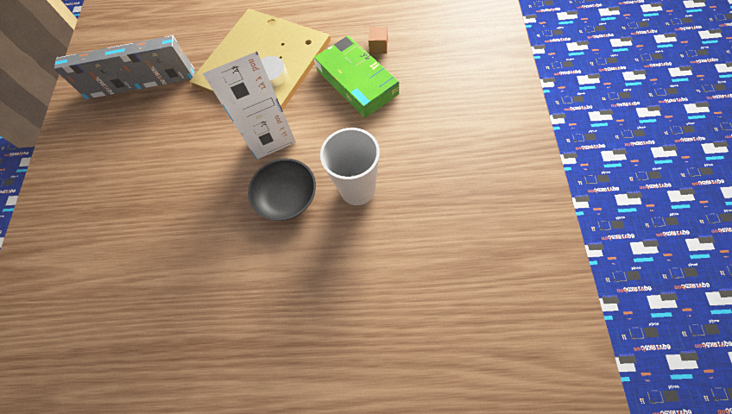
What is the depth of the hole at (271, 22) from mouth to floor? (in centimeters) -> 0.3cm.
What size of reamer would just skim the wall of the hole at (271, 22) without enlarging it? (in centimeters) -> 1.6cm.
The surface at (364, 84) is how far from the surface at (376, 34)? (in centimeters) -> 9.9cm.
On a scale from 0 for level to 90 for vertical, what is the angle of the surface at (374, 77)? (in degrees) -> 0°.
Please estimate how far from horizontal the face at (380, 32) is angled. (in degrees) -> 0°.
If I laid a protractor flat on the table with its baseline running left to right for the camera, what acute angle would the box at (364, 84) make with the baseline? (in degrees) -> 52°.
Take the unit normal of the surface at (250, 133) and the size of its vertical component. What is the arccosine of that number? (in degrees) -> 90°.
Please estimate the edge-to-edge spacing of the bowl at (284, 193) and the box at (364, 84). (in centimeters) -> 11.8cm.
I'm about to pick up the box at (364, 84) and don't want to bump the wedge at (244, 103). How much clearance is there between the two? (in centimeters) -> 9.4cm.
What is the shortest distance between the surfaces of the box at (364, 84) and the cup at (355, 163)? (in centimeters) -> 9.0cm.
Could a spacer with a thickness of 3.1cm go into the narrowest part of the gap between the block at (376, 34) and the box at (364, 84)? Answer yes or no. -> No.
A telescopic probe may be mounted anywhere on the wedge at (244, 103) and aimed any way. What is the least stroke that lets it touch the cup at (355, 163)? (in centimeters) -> 8.8cm.
